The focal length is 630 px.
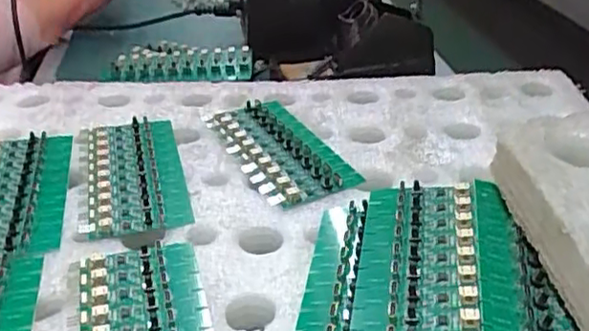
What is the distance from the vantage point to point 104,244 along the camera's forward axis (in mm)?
365

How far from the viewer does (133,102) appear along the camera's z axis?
53.2 centimetres

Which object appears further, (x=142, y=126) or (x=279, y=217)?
(x=142, y=126)

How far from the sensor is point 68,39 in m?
0.745

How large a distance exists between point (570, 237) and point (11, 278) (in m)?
0.283

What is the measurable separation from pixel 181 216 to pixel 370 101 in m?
0.201

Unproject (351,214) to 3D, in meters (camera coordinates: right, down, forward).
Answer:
(0.032, 0.028, 0.358)

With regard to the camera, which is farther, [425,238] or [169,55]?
[169,55]

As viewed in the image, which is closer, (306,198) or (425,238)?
(425,238)

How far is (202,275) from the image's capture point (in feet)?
1.125

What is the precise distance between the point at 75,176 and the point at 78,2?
0.526 meters

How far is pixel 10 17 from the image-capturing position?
2.190 ft

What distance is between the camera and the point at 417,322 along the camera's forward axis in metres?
0.276

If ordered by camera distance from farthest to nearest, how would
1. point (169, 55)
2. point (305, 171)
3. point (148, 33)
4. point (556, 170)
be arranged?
point (148, 33) → point (169, 55) → point (305, 171) → point (556, 170)

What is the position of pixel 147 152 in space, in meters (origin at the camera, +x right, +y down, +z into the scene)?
(-0.104, -0.009, 0.444)

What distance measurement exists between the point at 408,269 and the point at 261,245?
0.097 m

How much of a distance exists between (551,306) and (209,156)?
9.99 inches

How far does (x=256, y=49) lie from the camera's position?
2.546 feet

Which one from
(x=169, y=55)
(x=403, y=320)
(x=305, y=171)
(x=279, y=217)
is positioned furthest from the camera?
(x=169, y=55)

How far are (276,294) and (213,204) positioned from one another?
0.092 m

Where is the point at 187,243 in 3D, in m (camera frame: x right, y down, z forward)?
(-0.062, 0.045, 0.367)

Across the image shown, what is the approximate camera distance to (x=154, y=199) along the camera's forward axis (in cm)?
39.5

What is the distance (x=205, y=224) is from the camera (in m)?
0.384
